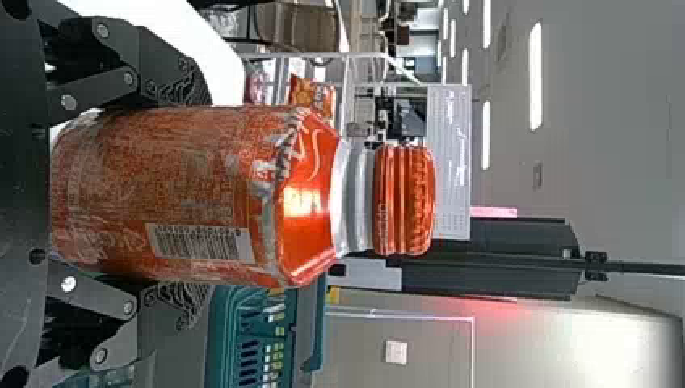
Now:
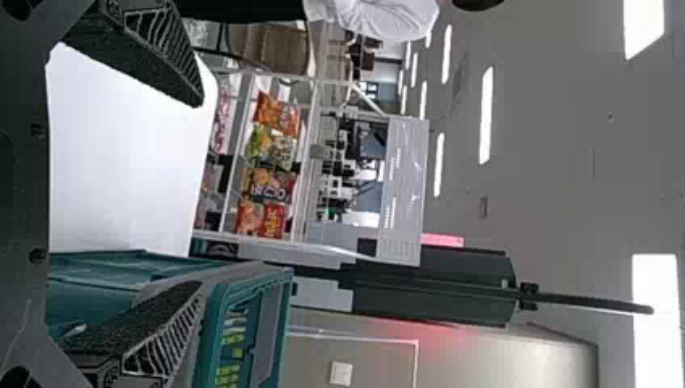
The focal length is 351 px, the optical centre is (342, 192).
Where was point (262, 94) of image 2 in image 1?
[294, 77]
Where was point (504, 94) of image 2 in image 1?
[555, 51]
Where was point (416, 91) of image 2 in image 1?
[456, 61]
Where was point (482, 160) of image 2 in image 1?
[533, 126]
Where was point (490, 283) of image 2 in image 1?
[550, 254]
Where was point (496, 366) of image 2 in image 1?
[562, 341]
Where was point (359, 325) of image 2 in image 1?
[411, 304]
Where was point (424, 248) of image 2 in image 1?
[474, 220]
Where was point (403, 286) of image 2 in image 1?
[453, 262]
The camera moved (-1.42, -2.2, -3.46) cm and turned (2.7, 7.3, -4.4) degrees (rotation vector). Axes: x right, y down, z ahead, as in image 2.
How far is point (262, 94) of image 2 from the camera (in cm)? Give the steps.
In image 1: (294, 77)
Lens distortion: small
With the camera's turn undone = (294, 77) rotated by (-2.7, -7.3, 4.4) degrees = (257, 87)
Parallax in y = 87 − 94 = -7 px, too small to triangulate
Estimated depth ≈ 158.9 cm
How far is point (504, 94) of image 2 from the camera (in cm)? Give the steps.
In image 1: (555, 51)
Lens distortion: small
With the camera's turn undone = (555, 51) rotated by (-2.7, -7.3, 4.4) degrees = (504, 92)
Parallax in y = 92 − 94 = -2 px, too small to triangulate
Estimated depth ≈ 402.1 cm
